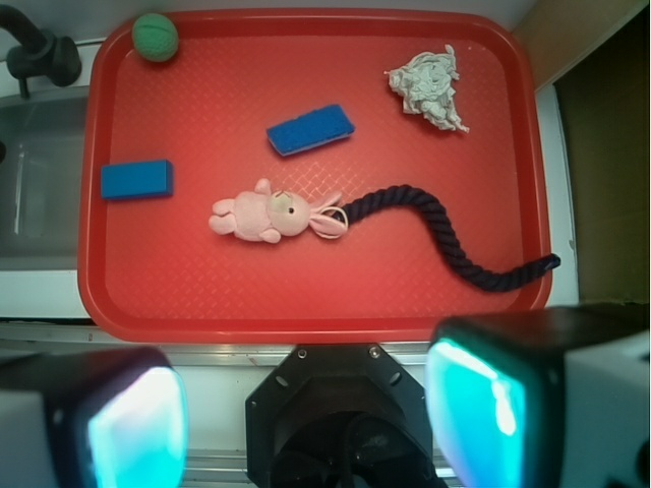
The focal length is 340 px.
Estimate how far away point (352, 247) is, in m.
0.29
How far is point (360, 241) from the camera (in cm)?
28.9
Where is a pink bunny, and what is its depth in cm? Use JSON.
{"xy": [265, 215], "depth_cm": 25.9}
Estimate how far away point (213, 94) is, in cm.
29.8
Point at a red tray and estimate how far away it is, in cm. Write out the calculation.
Pixel: (306, 304)
Edges: (83, 176), (543, 176)
Apparent span = 543 - 83 = 460 px
Physical span ≈ 40.2 cm
Distance = focal length × physical span / apparent span = 340 × 40.2 / 460 = 29.7 cm
